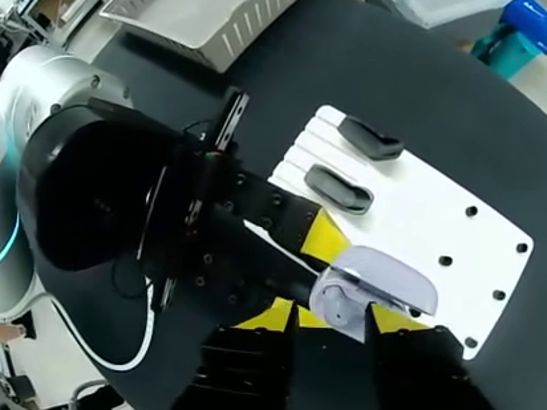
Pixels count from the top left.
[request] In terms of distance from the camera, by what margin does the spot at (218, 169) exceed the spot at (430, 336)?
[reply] 55 millimetres
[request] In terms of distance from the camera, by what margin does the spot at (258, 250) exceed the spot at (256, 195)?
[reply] 160 millimetres
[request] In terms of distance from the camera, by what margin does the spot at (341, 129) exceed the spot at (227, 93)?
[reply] 134 millimetres
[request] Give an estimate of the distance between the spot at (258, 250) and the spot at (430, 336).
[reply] 224 millimetres
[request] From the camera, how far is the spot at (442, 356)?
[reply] 67 millimetres
